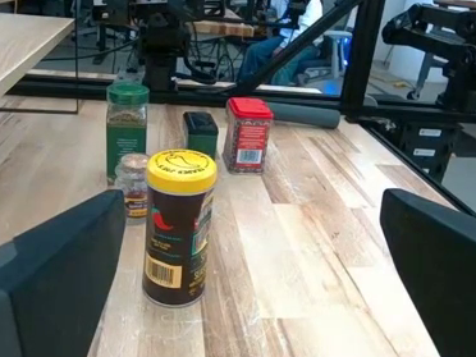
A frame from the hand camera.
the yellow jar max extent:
11.7 cm
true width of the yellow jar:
4.2 cm
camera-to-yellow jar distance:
28.3 cm
